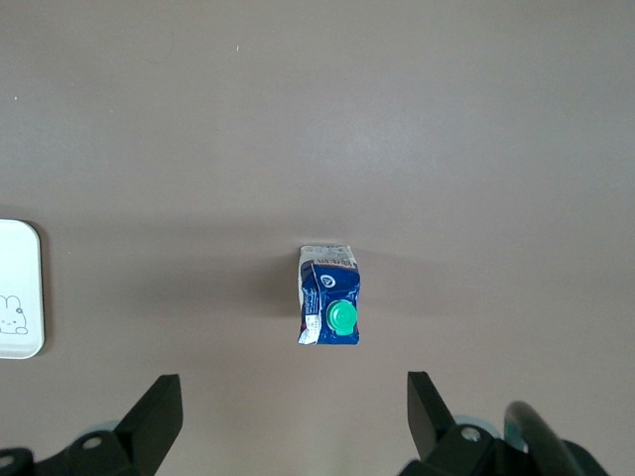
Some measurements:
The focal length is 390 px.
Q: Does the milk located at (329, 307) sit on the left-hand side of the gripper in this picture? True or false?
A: false
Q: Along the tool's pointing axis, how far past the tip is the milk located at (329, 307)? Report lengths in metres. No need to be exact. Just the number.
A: 0.24
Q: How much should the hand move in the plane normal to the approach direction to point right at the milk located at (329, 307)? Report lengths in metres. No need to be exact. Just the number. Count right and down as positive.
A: 0.02, 0.04
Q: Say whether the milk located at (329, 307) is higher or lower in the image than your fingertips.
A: higher
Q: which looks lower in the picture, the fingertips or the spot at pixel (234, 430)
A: the spot at pixel (234, 430)
